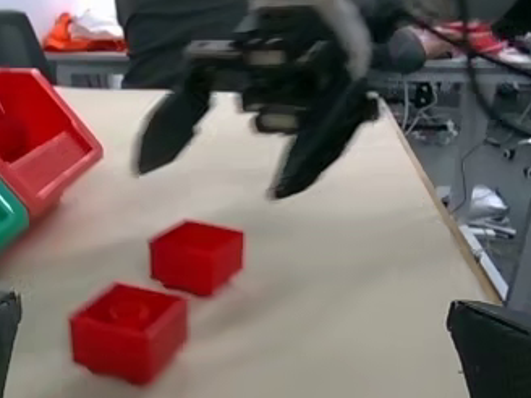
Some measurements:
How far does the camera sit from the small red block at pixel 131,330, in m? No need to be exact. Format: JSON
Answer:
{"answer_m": 0.23}
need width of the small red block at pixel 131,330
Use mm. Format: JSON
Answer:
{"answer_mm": 42}
